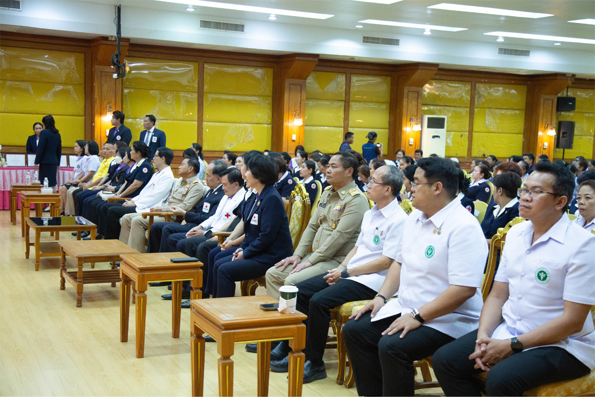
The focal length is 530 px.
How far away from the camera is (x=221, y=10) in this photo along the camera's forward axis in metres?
10.2

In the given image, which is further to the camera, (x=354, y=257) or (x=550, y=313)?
(x=354, y=257)

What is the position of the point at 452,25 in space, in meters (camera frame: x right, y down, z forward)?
(3.11, -3.48, 10.70)

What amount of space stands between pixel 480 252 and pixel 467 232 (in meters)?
0.10

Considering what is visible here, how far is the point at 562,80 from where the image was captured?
1387cm

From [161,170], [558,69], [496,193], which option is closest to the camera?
[496,193]

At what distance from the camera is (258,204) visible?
3725 millimetres

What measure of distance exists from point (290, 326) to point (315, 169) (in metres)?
5.08

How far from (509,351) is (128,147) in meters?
6.21

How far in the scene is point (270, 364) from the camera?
3.00 meters

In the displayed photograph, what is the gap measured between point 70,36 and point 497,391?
1066 centimetres

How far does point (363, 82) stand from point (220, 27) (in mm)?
4017

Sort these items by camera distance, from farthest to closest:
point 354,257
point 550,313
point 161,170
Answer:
point 161,170 > point 354,257 > point 550,313

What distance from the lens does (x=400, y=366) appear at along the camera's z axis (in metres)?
2.28

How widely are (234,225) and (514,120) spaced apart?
40.5 ft

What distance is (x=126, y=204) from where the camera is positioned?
6.07 metres

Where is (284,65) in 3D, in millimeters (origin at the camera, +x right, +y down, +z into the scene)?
(-291, -2979, 11961)

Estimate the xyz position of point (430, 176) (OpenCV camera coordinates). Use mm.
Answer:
(616, -103, 2463)

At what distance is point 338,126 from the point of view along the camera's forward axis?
43.2ft

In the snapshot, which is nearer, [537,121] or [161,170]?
[161,170]

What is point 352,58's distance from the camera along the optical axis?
12.4 meters

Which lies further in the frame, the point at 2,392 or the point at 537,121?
the point at 537,121

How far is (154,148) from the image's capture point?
9164 millimetres
